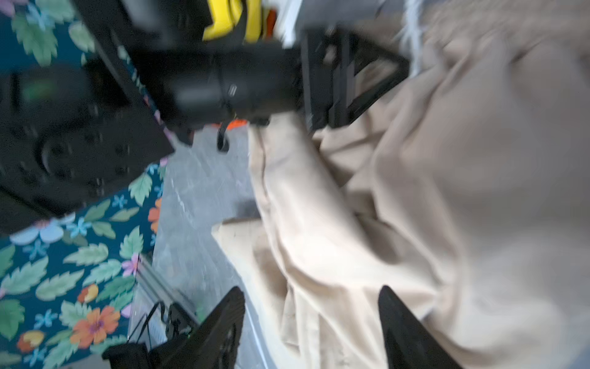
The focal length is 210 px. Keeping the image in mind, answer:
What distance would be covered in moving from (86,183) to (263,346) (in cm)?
29.4

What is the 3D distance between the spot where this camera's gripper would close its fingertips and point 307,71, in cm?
12.6

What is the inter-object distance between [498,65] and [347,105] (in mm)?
130

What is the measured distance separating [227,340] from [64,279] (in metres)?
0.657

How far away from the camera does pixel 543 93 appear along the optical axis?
0.152 m

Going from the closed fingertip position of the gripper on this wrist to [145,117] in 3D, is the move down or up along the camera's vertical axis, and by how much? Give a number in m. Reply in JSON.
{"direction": "up", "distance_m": 0.084}

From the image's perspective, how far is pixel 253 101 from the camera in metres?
0.158

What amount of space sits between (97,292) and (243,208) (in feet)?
1.647

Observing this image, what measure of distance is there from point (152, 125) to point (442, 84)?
228 millimetres

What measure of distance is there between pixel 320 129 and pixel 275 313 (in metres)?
0.214

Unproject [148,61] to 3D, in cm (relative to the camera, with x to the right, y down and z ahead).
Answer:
(-10.4, -7.1, 13.4)

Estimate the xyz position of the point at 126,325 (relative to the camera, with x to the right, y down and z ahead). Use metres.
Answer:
(-0.503, 0.379, 0.568)

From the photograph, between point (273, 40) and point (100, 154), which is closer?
point (100, 154)

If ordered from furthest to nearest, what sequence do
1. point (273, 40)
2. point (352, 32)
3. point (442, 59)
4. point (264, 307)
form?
point (264, 307) → point (442, 59) → point (273, 40) → point (352, 32)

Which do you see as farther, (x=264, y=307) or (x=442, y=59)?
(x=264, y=307)

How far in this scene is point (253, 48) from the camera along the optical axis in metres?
0.150

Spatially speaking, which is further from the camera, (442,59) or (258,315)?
(258,315)

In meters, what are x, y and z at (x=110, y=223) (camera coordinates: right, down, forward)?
(-0.494, 0.104, 0.512)

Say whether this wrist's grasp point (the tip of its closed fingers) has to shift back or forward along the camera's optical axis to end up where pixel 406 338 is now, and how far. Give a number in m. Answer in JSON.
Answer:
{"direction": "back", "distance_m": 0.032}

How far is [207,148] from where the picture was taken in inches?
16.33

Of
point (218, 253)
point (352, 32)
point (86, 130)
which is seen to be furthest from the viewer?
point (218, 253)

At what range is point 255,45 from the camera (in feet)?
0.498

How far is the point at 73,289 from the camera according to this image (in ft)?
1.563

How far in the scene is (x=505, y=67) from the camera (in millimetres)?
165

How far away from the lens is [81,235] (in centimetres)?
47.6

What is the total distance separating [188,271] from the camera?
0.425m

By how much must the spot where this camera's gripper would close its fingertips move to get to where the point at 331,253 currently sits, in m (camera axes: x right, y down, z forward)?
(0.021, 0.010, 0.081)
